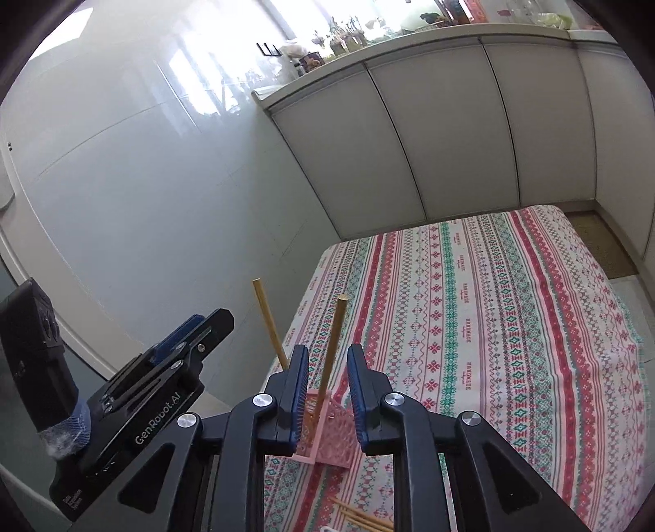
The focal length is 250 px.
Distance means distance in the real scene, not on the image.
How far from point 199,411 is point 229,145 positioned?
680 mm

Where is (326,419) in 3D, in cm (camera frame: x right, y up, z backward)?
(-0.2, -12.6, -21.7)

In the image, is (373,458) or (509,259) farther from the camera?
(509,259)

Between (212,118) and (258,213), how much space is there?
1.089 ft

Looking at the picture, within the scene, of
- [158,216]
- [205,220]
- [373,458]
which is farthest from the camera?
[205,220]

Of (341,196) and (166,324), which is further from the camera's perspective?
(341,196)

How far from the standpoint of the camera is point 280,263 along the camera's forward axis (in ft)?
2.533

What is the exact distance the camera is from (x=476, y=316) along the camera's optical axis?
0.322 m

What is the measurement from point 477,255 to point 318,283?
330 mm

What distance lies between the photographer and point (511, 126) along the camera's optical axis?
21.23 inches

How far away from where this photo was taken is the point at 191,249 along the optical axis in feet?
1.664

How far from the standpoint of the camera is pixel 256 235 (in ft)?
2.280

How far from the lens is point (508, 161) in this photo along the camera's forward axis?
63.3 cm

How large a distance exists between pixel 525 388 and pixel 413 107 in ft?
2.675

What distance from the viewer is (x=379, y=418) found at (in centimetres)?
7.0

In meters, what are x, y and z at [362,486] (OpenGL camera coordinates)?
(0.039, -0.233, -0.226)

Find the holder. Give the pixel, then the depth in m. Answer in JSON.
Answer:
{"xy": [331, 430], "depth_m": 0.228}

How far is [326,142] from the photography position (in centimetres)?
81.3
